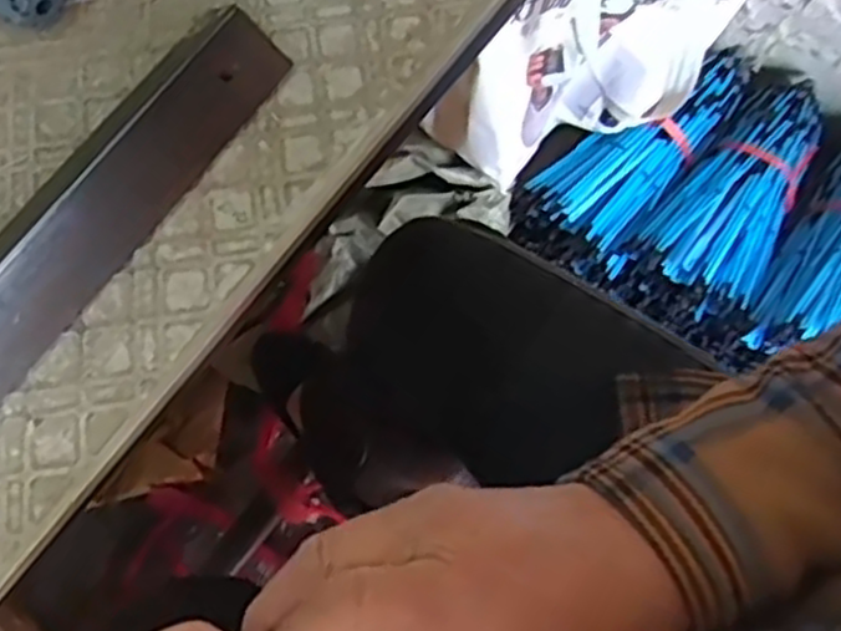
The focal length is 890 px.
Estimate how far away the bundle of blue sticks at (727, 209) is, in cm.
97.7
